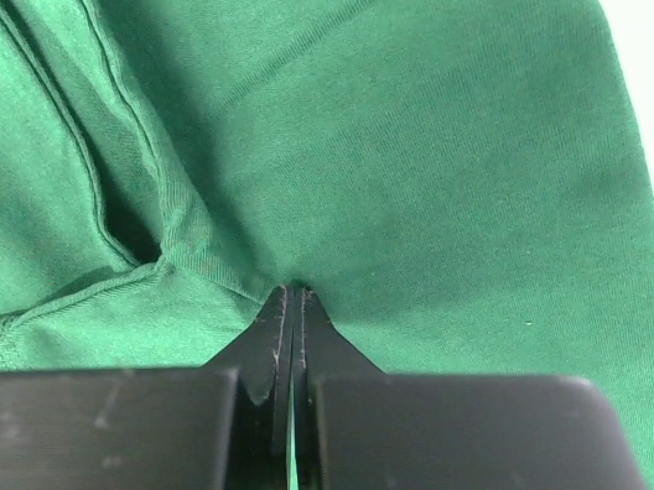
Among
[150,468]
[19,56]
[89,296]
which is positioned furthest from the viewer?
[89,296]

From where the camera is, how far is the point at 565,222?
13.3cm

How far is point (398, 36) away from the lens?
0.111m

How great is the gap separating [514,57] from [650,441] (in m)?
0.154

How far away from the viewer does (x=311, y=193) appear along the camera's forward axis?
13.2 cm

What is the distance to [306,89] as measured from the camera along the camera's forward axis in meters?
0.119

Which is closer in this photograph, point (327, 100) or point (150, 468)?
point (150, 468)

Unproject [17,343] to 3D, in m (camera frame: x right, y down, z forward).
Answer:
(-0.102, 0.032, 0.154)

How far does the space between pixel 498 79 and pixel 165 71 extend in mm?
81

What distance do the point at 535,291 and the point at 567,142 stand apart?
0.046 metres

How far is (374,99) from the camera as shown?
0.119 m

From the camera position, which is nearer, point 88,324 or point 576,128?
point 576,128

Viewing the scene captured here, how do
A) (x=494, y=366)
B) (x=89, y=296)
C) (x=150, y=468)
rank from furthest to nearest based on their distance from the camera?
(x=494, y=366), (x=89, y=296), (x=150, y=468)

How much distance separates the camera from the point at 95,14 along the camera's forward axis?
0.346ft

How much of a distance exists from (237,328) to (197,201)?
0.154 feet

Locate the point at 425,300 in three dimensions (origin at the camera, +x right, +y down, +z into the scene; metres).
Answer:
(0.029, 0.016, 0.147)

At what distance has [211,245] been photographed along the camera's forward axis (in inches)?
5.29

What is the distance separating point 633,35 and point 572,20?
0.026 meters

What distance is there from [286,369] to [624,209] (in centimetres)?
10.1

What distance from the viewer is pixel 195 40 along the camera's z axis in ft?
0.374

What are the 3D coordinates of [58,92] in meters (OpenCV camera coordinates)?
(-0.069, -0.039, 0.120)

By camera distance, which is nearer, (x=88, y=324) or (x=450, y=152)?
(x=450, y=152)

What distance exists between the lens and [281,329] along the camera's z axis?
10.5 centimetres
